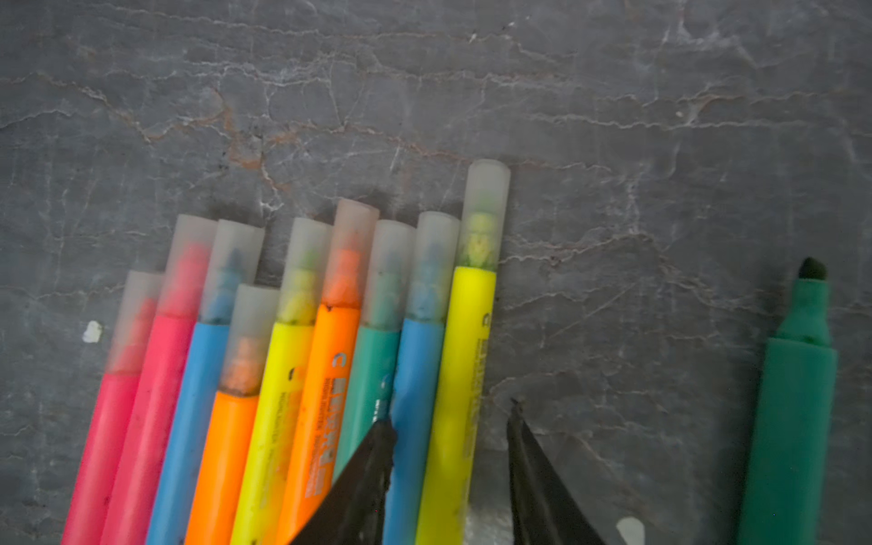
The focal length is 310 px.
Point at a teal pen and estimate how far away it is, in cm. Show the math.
Position in the image: (370, 383)
Opposite edges: (355, 349), (396, 357)
Size in the image = √((396 - 355)² + (357 - 349)²) = 42 px
Actual size ≈ 1.4 cm
Distance from the camera = focal length × actual size / size in the image = 310 × 1.4 / 42 = 10.3 cm
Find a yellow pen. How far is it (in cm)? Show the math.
Position in the image: (440, 515)
Opposite edges: (443, 350), (485, 356)
Size in the image = √((485 - 443)² + (356 - 350)²) = 42 px
Actual size ≈ 1.4 cm
Distance from the camera = focal length × actual size / size in the image = 310 × 1.4 / 42 = 10.3 cm
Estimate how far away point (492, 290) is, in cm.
10.7
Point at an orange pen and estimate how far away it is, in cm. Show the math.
Position in the image: (319, 421)
Opposite edges: (307, 370), (348, 377)
Size in the image = √((348 - 307)² + (377 - 370)²) = 42 px
Actual size ≈ 1.4 cm
Distance from the camera = focal length × actual size / size in the image = 310 × 1.4 / 42 = 10.3 cm
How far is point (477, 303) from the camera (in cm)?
10.3
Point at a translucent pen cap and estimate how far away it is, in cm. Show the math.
Position in the image: (486, 199)
Opposite edges: (476, 267), (491, 159)
Size in the image = √((491 - 476)² + (267 - 159)²) = 109 px
Actual size ≈ 3.7 cm
Distance from the camera = focal length × actual size / size in the image = 310 × 3.7 / 109 = 10.5 cm
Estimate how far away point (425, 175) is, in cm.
12.1
